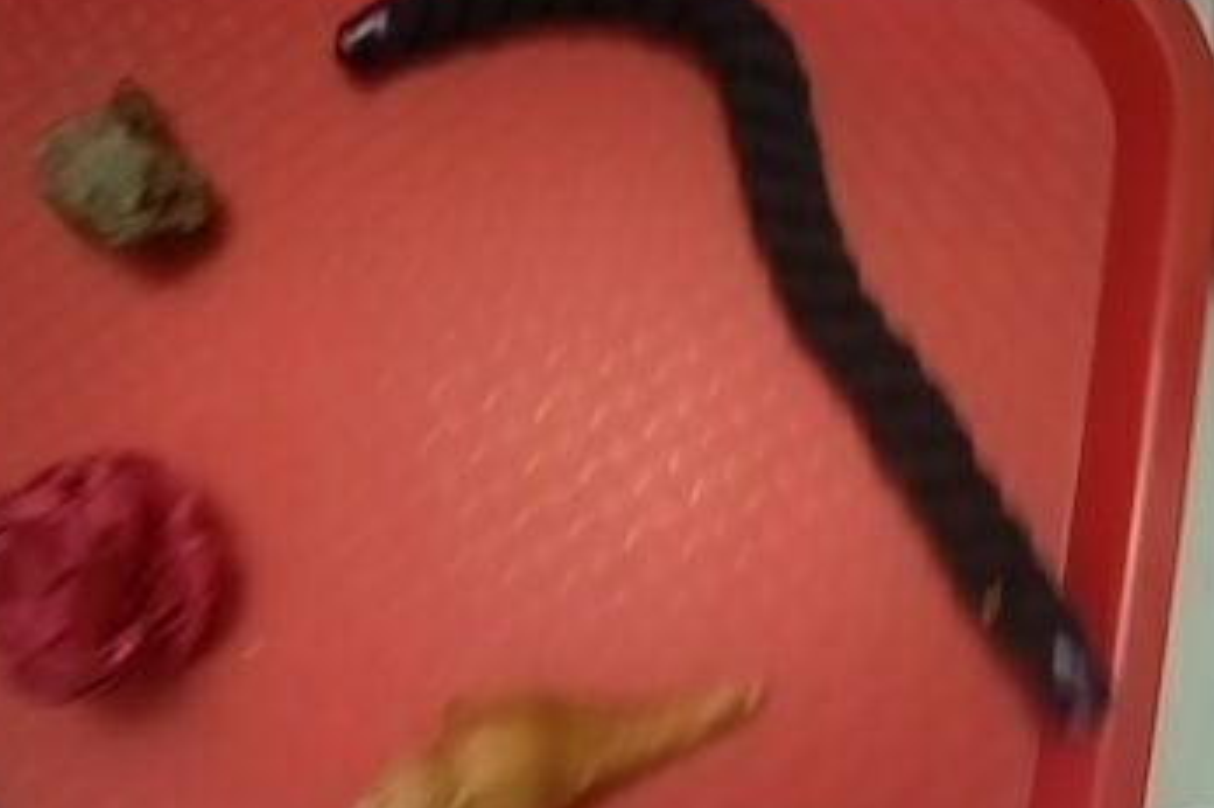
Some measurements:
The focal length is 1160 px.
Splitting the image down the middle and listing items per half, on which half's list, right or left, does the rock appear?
left
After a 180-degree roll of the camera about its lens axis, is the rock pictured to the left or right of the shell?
right
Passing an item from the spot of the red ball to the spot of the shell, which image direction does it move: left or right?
right
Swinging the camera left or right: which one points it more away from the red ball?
right
